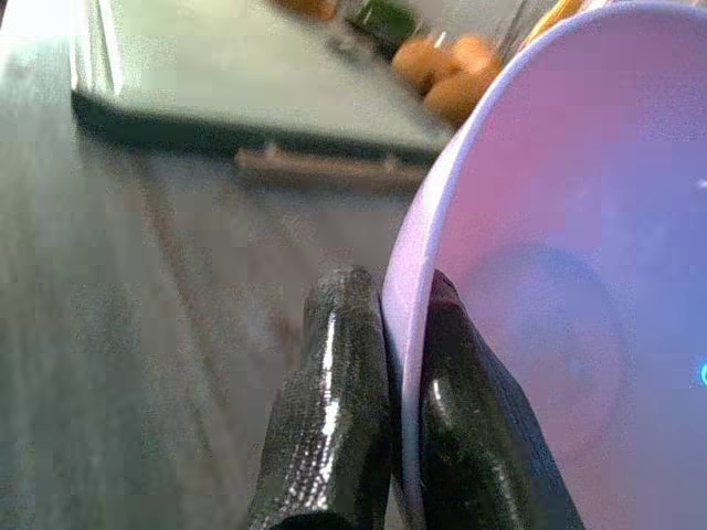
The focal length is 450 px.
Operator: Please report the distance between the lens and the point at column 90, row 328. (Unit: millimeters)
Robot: 155 mm
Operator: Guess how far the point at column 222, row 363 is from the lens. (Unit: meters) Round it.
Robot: 0.16 m
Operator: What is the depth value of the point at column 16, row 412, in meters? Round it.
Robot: 0.13 m
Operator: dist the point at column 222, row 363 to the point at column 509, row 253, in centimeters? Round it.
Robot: 11 cm
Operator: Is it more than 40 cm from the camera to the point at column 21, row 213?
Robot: no
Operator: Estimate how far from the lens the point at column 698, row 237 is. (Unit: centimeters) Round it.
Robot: 14 cm
